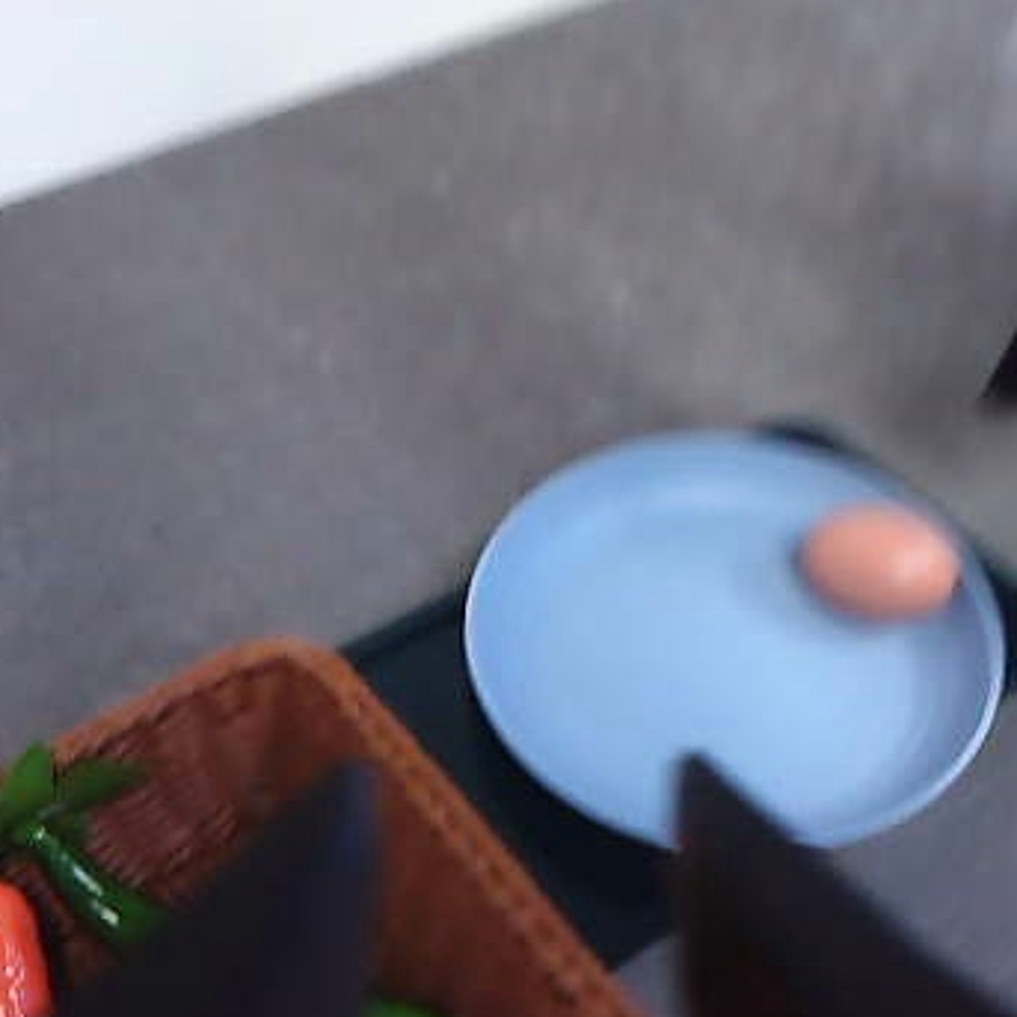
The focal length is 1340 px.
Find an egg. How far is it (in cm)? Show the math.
Position in the image: (879, 558)
Edge pixels: (802, 561), (959, 561)
Apparent size = 959 - 802 = 157 px
Real size ≈ 6.2 cm
Distance = focal length × real size / apparent size = 1340 × 6.2 / 157 = 52.9 cm
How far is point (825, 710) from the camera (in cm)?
51.7
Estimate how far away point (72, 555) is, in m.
0.584
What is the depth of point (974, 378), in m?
0.659
